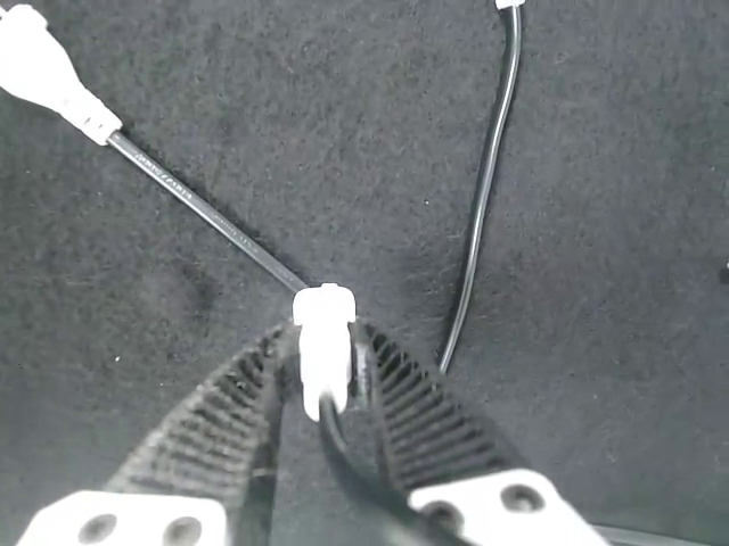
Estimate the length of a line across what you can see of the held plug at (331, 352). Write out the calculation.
Actual span ≈ 1.2 cm
Opposite edges: (300, 352), (350, 352)
Apparent span = 350 − 300 = 50 px
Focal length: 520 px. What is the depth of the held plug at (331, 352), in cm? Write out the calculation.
Distance from the camera = focal length × actual span ÷ apparent span = 520 × 1.2 ÷ 50 = 12.5 cm
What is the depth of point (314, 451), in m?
0.176
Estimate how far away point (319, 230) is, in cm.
16.4
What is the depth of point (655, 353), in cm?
17.6
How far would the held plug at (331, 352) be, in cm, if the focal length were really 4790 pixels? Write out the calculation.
Distance from the camera = focal length × actual span ÷ apparent span = 4790 × 1.2 ÷ 50 = 115.0 cm
